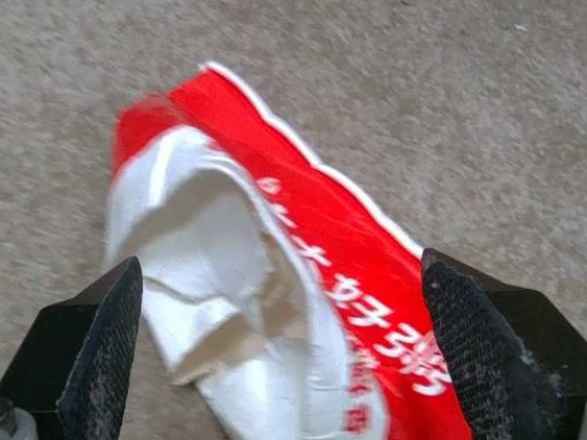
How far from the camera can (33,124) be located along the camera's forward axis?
237 millimetres

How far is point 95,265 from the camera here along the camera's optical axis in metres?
0.20

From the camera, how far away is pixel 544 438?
0.09m

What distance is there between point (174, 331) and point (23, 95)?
134 millimetres

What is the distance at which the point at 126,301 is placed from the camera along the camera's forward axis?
0.11 meters

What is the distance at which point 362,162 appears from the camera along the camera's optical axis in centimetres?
28.2

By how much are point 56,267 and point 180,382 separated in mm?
66

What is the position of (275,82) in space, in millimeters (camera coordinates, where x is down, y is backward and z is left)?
(-59, -299, 11)

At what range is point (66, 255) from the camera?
20.4cm

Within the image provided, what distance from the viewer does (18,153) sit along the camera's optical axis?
0.739ft

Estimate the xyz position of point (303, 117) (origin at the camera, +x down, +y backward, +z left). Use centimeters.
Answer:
(-4.3, -29.0, -0.5)

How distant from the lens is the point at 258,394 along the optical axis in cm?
17.0

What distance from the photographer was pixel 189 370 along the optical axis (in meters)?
0.18

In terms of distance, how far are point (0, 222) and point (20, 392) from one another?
0.15 meters

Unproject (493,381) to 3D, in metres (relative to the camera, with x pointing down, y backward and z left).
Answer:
(0.024, -0.104, -0.040)

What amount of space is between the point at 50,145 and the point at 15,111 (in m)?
0.03
